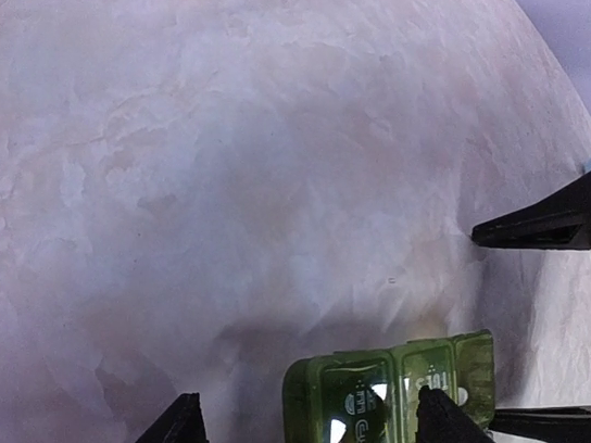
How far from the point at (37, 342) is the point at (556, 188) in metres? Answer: 0.329 meters
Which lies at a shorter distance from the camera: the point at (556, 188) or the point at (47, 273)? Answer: The point at (47, 273)
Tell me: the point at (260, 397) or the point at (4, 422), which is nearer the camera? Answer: The point at (4, 422)
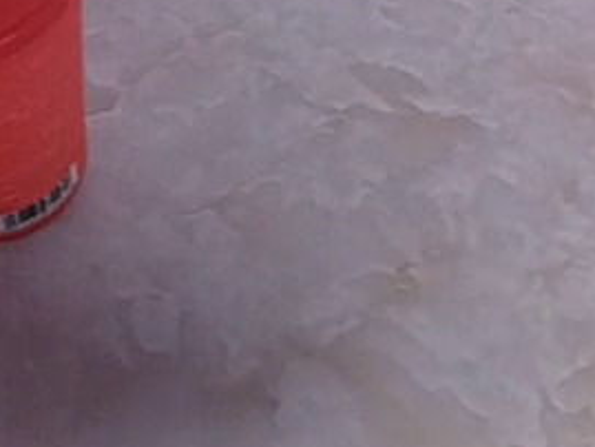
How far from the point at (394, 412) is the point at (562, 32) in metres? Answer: 0.169 meters
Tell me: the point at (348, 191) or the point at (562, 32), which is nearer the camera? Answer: The point at (348, 191)
